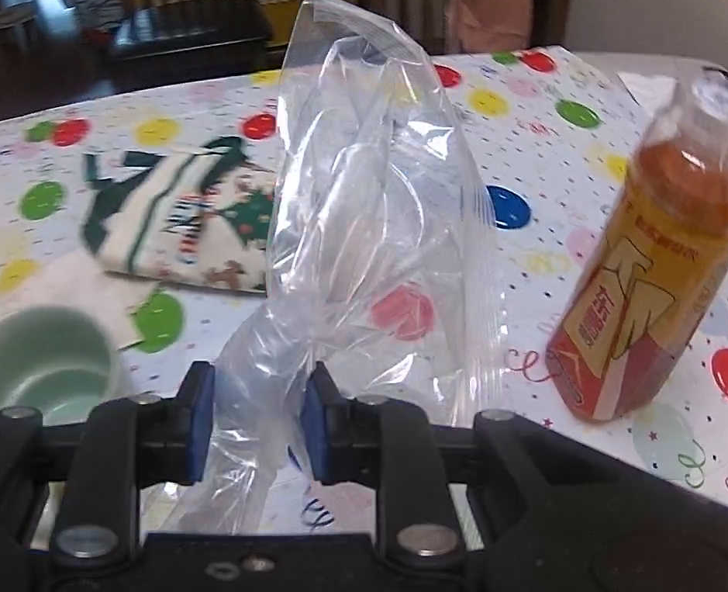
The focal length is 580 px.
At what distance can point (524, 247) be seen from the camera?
0.39 m

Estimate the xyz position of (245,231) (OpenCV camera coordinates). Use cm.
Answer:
(-6.9, -3.8, 33.3)

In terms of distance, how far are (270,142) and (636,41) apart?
0.74m

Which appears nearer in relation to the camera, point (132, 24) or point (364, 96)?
point (364, 96)

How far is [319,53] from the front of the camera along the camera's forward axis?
0.578ft

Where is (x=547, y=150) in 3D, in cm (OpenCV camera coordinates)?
(15.9, -11.8, 46.4)

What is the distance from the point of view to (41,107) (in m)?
1.89

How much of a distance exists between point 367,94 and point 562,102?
0.41 metres

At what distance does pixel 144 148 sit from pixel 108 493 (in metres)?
0.45

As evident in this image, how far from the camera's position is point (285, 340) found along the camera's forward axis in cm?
15.1

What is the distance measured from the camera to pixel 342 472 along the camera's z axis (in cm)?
10.6

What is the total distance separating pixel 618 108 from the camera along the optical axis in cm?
51.5

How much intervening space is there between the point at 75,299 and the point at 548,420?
11.57 inches

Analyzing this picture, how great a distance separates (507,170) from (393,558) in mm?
416

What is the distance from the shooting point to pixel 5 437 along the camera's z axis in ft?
0.27

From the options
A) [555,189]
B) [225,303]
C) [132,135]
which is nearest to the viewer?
[225,303]

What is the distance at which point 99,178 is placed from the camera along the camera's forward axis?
0.43 m

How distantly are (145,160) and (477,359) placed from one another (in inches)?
14.13

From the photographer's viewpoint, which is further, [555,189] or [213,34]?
[213,34]

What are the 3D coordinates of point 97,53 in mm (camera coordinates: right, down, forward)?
(-1159, -1071, 2207)

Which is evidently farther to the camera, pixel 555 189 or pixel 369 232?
pixel 555 189

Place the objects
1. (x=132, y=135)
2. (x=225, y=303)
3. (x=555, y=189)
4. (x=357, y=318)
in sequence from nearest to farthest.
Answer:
(x=357, y=318) → (x=225, y=303) → (x=555, y=189) → (x=132, y=135)

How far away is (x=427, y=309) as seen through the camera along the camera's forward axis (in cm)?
17.8
